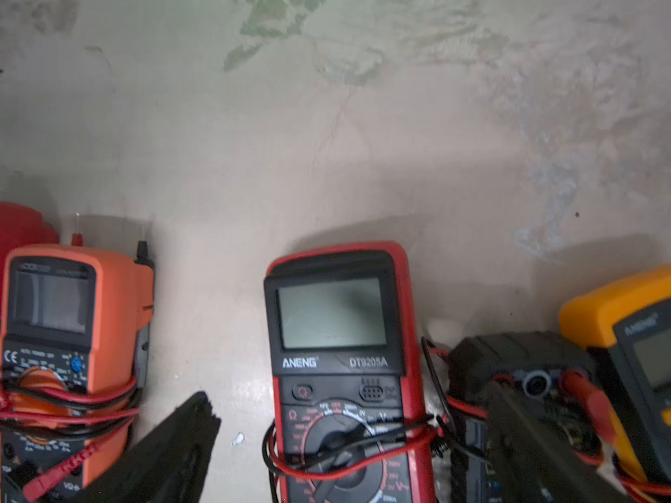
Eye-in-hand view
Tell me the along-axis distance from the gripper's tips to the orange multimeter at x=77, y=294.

roughly 8.5 cm

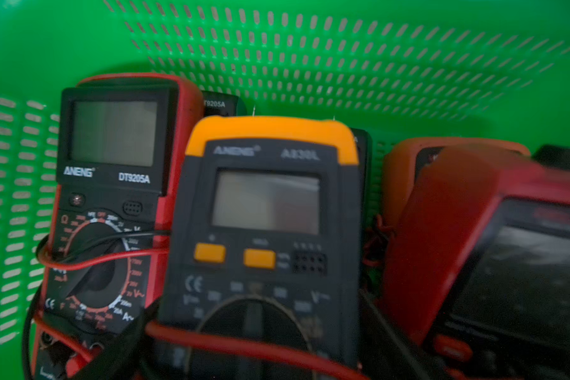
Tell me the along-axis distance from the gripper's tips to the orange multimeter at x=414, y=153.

roughly 7.1 cm

